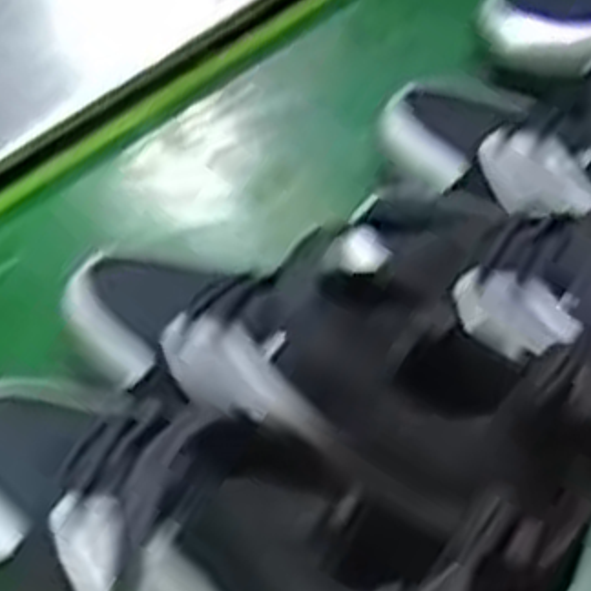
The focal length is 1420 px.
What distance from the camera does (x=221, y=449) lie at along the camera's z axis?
53.1 centimetres

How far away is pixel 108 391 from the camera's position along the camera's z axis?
2.026ft

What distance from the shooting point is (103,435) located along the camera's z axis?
23.11 inches

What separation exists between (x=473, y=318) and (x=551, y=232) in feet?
0.18

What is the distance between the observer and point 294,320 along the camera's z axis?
588 millimetres

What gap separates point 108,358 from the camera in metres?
0.64

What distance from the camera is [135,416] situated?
578mm

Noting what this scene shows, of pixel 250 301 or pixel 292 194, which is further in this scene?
pixel 292 194

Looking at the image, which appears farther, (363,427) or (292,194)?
(292,194)

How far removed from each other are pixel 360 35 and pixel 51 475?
36.7 cm

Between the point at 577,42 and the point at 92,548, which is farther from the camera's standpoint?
the point at 577,42

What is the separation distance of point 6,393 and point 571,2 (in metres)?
0.39

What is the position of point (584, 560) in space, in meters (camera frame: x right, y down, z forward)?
(0.117, 0.107, 0.579)

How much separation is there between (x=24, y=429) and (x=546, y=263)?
0.23 m

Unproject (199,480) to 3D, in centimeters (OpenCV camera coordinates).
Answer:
(-3.5, 6.8, 52.9)

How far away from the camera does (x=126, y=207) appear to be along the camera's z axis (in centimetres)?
78.5

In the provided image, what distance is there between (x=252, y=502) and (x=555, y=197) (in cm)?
24.2

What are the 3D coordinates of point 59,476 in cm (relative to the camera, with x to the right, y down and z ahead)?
(-9.5, 7.3, 58.3)

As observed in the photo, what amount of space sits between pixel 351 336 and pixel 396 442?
0.151ft

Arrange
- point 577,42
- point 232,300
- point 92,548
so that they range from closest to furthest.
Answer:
point 92,548, point 232,300, point 577,42

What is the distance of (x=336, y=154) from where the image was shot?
844 millimetres

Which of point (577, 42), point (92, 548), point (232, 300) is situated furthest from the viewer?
point (577, 42)

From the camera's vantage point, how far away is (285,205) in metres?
0.83
